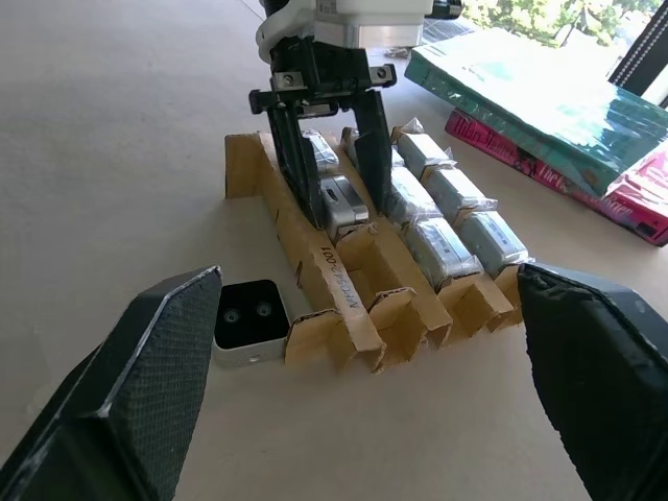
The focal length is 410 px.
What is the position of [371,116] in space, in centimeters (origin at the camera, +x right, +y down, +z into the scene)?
(2.8, -8.5, 26.1)

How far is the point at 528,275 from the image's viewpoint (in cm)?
9.2

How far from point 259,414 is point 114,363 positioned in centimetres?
15.9

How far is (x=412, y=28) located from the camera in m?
0.186

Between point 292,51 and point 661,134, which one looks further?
point 661,134

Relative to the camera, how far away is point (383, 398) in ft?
0.735

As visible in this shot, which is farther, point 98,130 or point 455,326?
point 98,130

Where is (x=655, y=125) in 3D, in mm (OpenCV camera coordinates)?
(321, -122, 397)

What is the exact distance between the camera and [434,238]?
0.243 metres

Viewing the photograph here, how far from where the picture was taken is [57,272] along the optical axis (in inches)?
9.19

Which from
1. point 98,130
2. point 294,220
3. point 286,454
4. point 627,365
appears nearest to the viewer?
point 627,365

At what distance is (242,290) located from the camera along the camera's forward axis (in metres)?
0.234

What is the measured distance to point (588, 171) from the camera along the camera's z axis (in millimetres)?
350

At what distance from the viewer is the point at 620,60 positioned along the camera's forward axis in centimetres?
68.3

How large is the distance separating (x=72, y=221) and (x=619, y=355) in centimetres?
28.6

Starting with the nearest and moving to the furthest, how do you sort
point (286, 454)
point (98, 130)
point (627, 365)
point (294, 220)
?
point (627, 365) → point (286, 454) → point (294, 220) → point (98, 130)

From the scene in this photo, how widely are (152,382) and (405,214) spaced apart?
208mm

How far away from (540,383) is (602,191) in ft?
1.083

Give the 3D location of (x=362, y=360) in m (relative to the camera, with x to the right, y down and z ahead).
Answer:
(0.020, 0.063, 0.235)

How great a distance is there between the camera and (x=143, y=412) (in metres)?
0.062

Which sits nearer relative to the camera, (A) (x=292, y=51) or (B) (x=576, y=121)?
(A) (x=292, y=51)

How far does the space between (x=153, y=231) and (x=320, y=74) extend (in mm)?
143

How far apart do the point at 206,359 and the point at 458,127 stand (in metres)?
0.391
